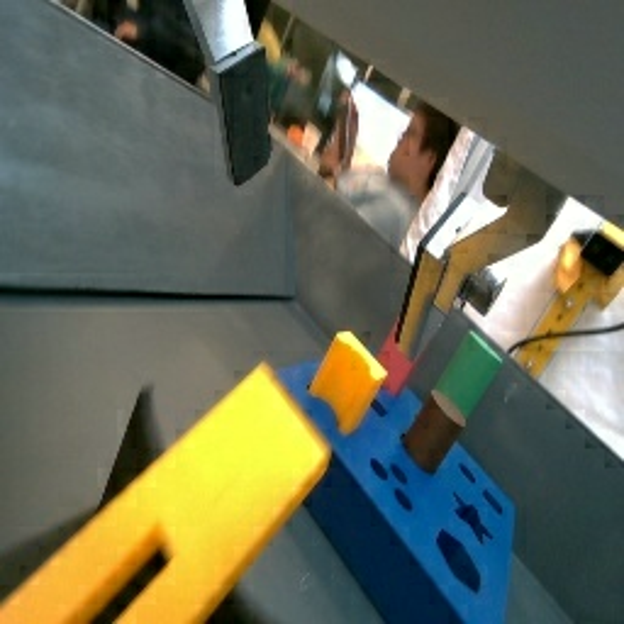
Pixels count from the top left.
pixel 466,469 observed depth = 44.2cm
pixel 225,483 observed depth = 17.3cm
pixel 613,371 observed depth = 52.8cm
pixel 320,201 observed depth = 64.5cm
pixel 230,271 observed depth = 51.5cm
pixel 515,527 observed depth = 48.1cm
